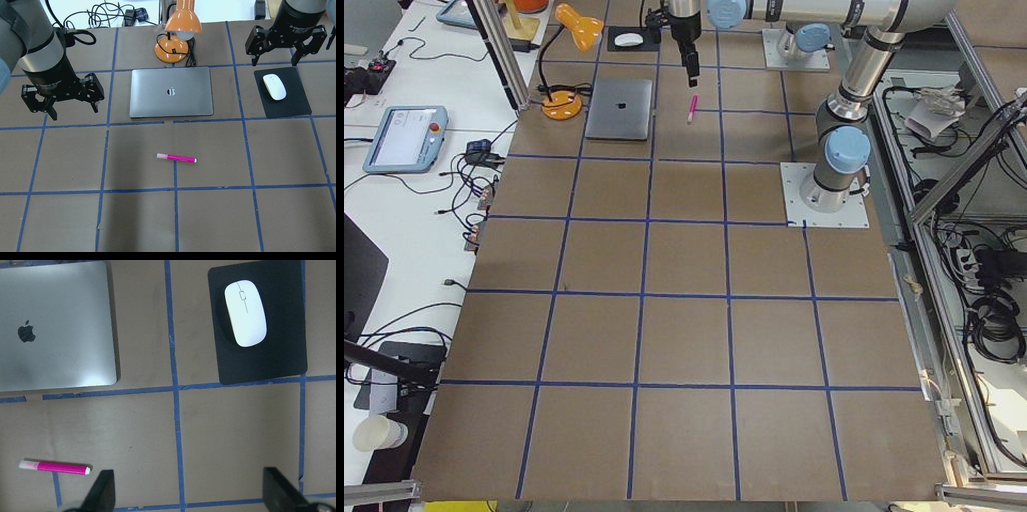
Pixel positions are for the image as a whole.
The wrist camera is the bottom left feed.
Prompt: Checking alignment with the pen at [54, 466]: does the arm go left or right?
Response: Left.

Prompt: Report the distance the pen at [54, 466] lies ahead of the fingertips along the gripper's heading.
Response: 0.298 metres.

